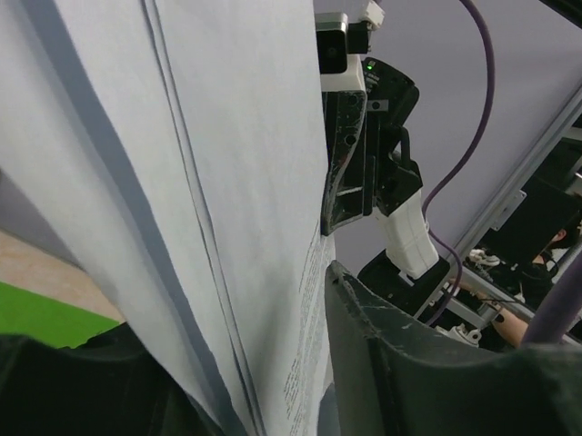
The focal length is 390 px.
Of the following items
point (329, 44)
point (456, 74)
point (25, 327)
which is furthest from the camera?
point (456, 74)

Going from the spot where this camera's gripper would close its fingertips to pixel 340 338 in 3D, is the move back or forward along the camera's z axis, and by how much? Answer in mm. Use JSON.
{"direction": "back", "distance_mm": 49}

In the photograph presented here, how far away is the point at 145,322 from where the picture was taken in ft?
0.227

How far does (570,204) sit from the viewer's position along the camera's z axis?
1001 millimetres

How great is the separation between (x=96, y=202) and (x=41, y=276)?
879 mm

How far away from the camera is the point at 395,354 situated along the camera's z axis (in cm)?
6.2

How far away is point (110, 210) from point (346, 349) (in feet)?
0.200

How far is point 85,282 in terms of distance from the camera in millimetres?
834

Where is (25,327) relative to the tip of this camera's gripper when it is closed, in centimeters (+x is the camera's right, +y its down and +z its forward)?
(-45.9, 17.2, 51.2)

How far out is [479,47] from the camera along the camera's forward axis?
0.804m

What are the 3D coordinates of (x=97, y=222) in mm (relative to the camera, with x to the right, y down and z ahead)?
(-30, 1, 60)

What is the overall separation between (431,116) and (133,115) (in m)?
0.866

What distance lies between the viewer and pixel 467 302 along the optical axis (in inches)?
44.44

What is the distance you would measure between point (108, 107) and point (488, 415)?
2.46 inches

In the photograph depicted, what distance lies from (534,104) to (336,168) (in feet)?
2.532

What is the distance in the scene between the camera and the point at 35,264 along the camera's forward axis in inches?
31.46

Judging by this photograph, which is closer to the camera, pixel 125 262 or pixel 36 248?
pixel 125 262

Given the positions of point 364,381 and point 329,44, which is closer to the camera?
point 364,381

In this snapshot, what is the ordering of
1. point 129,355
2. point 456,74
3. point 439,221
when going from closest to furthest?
point 129,355
point 456,74
point 439,221

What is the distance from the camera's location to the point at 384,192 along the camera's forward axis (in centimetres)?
44.8

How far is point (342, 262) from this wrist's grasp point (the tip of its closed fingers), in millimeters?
759

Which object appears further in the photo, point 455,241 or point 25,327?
point 455,241

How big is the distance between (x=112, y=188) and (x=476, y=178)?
954 millimetres

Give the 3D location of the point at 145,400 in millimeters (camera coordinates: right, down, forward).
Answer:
(-20, 25, 52)

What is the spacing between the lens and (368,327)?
83 mm

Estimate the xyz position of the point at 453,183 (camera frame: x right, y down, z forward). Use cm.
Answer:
(36.6, -7.9, 90.2)

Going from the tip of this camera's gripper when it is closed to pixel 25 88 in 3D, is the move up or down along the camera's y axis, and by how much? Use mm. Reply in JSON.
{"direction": "up", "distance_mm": 36}
